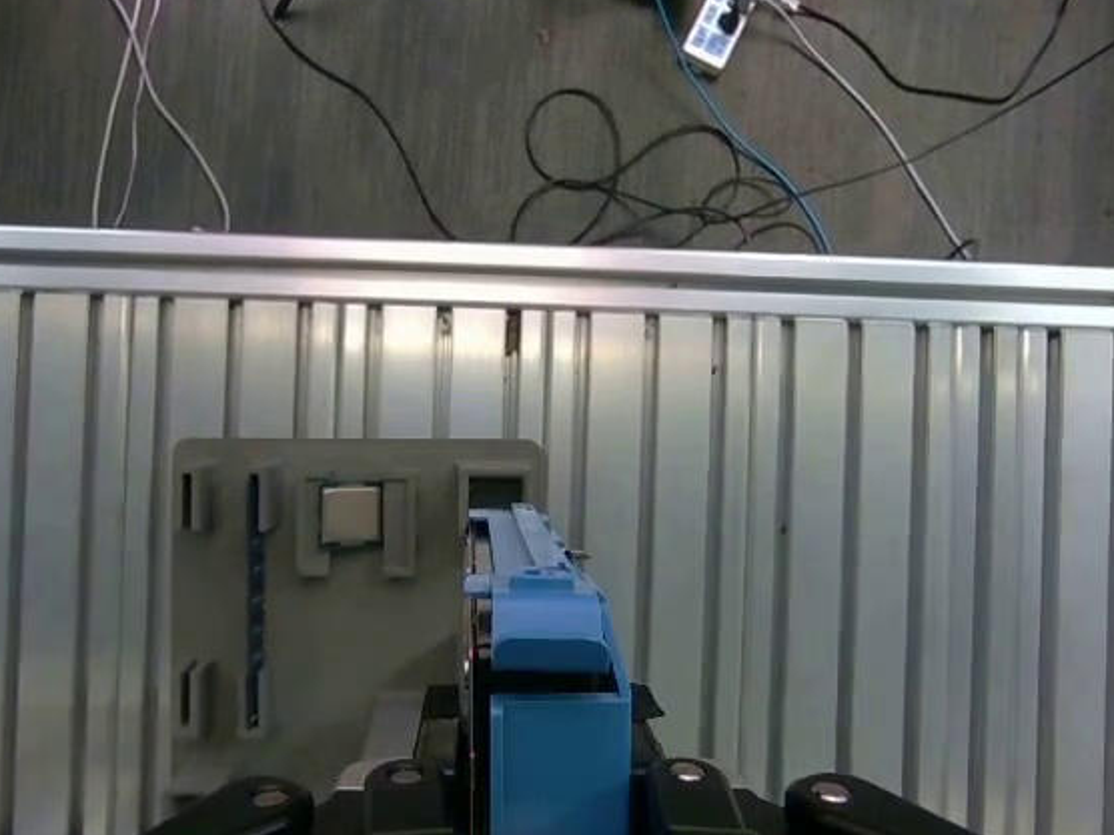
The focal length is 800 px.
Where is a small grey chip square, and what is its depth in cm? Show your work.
Pixel: (347, 513)
Edge pixels: (350, 485), (350, 545)
Size in the image = 545 - 485 = 60 px
Real size ≈ 3.3 cm
Distance from the camera = focal length × real size / size in the image = 800 × 3.3 / 60 = 44.0 cm
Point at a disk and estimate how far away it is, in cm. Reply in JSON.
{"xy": [525, 577], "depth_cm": 13.3}
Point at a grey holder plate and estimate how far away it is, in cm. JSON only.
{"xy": [355, 619], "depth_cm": 44.6}
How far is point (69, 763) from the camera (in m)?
0.449
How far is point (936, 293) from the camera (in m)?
0.464
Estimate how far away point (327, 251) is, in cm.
45.8
